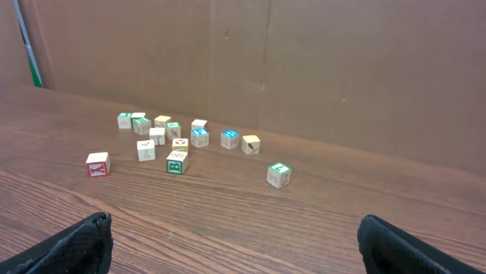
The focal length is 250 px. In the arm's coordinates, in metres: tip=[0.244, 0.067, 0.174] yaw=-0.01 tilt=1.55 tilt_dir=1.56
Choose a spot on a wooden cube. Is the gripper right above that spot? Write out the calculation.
Wooden cube: pixel (178, 159)
Where the gripper would land: below the picture
Gap right in the picture ~ -0.100 m
Gap up in the picture ~ 0.303 m
Picture right, in the arm's axes = (cos(yaw), sin(yaw)) = (cos(-0.01), sin(-0.01)) = (1.000, -0.010)
Picture up, in the arm's axes = (-sin(yaw), cos(yaw)) = (0.010, 1.000)
Move = gap right * picture right + gap up * picture up = -0.100 * (1.000, -0.010) + 0.303 * (0.010, 1.000) = (-0.097, 0.304) m
Goal = tip + move = (0.244, 0.067) + (-0.097, 0.304) = (0.147, 0.371) m
Distance to move = sqrt((-0.097)**2 + 0.304**2) = 0.319 m
Lined up (within 0.02 m)? 0.319 >= 0.02, so no
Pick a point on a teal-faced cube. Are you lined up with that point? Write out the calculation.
Teal-faced cube: pixel (230, 136)
Where the gripper would land: below the picture
Gap right in the picture ~ -0.012 m
Gap up in the picture ~ 0.408 m
Picture right, in the arm's axes = (cos(yaw), sin(yaw)) = (cos(-0.01), sin(-0.01)) = (1.000, -0.010)
Picture up, in the arm's axes = (-sin(yaw), cos(yaw)) = (0.010, 1.000)
Move = gap right * picture right + gap up * picture up = -0.012 * (1.000, -0.010) + 0.408 * (0.010, 1.000) = (-0.008, 0.408) m
Goal = tip + move = (0.244, 0.067) + (-0.008, 0.408) = (0.236, 0.475) m
Distance to move = sqrt((-0.008)**2 + 0.408**2) = 0.408 m
Lined up (within 0.02 m)? 0.408 >= 0.02, so no
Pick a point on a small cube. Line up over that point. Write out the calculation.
Small cube: pixel (99, 159)
Where the gripper would land: below the picture
Gap right in the picture ~ -0.231 m
Gap up in the picture ~ 0.287 m
Picture right, in the arm's axes = (cos(yaw), sin(yaw)) = (cos(-0.01), sin(-0.01)) = (1.000, -0.010)
Picture up, in the arm's axes = (-sin(yaw), cos(yaw)) = (0.010, 1.000)
Move = gap right * picture right + gap up * picture up = -0.231 * (1.000, -0.010) + 0.287 * (0.010, 1.000) = (-0.228, 0.289) m
Goal = tip + move = (0.244, 0.067) + (-0.228, 0.289) = (0.016, 0.356) m
Distance to move = sqrt((-0.228)**2 + 0.289**2) = 0.368 m
Lined up already (within 0.02 m)? 0.368 >= 0.02, so no
